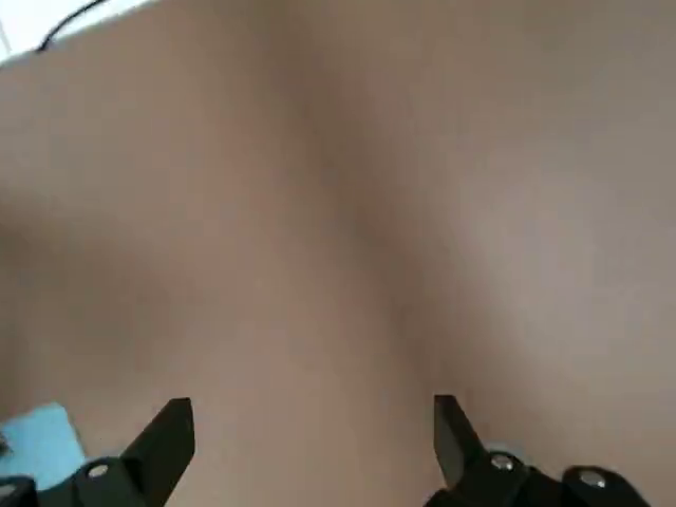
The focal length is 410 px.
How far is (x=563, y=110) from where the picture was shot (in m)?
0.471

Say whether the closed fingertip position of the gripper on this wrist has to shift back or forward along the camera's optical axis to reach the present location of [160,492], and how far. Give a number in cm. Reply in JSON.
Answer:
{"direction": "back", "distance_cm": 4.2}

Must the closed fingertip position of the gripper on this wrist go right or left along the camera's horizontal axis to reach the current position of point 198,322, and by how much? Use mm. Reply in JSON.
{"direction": "left", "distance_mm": 145}

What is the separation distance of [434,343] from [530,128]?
0.272 meters

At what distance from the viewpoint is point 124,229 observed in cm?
43.8

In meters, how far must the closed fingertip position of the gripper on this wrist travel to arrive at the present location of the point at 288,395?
0.316

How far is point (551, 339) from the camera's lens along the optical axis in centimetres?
47.2

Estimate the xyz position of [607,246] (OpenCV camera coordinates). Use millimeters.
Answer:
(315, -10, 476)

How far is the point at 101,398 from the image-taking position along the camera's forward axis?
43.7 cm

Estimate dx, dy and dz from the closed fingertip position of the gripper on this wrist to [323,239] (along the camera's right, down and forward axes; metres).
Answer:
(-0.009, -0.072, 0.298)

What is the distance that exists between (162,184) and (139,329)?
0.158 m

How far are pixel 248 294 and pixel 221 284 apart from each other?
3.1cm

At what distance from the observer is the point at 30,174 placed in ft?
1.413

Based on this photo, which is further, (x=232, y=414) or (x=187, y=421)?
(x=232, y=414)

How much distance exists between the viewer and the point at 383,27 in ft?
1.491

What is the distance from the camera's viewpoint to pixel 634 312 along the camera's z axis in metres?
0.479

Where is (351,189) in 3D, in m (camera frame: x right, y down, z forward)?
(0.013, -0.073, 0.455)

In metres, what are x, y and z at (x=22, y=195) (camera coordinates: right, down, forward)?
(-0.336, -0.063, 0.430)

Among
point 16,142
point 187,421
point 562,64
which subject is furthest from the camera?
point 562,64

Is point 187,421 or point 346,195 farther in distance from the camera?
point 346,195

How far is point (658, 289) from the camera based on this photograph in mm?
480

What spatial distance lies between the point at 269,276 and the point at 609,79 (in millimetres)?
453

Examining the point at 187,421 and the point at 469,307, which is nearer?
the point at 187,421

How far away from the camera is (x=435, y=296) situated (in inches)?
18.22

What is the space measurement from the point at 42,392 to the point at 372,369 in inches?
14.01

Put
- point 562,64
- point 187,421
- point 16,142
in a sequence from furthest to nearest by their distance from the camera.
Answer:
point 562,64, point 16,142, point 187,421

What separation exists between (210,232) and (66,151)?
175 mm
